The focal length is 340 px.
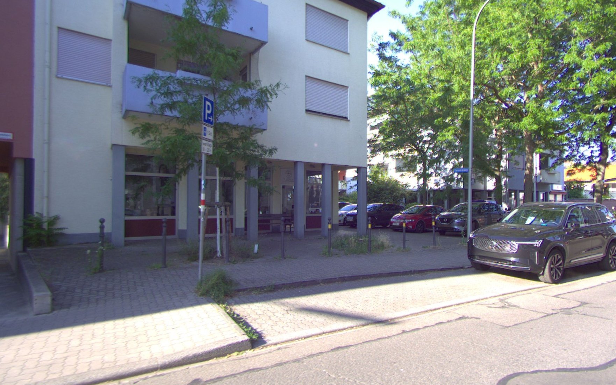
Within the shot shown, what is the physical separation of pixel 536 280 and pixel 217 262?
296 inches

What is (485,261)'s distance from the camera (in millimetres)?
7997

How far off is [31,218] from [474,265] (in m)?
12.0

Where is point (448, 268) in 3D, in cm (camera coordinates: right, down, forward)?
(368, 191, 887)

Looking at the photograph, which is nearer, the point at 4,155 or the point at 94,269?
the point at 94,269

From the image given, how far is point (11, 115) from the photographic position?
955 cm

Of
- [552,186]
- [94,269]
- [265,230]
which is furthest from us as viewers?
[552,186]

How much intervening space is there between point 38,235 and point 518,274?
41.5ft

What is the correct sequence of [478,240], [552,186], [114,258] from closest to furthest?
[478,240] < [114,258] < [552,186]

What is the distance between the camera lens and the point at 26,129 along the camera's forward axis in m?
9.69

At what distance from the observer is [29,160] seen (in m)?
9.66

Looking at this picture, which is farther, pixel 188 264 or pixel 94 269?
pixel 188 264

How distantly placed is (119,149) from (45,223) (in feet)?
9.20

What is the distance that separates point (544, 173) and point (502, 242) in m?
31.9

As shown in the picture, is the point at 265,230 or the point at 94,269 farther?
the point at 265,230

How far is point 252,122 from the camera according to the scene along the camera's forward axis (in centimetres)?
1112

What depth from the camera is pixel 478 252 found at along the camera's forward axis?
25.8 ft

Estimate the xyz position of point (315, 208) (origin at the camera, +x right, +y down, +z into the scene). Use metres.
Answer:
(0.39, 0.73, 16.62)

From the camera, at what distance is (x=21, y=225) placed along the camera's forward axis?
31.2 ft

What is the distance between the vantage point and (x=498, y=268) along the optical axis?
9.07 metres

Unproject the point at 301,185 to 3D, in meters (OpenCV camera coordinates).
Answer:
(-0.29, -0.30, 15.70)

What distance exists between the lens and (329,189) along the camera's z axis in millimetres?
16717

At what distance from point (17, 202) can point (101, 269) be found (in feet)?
13.6
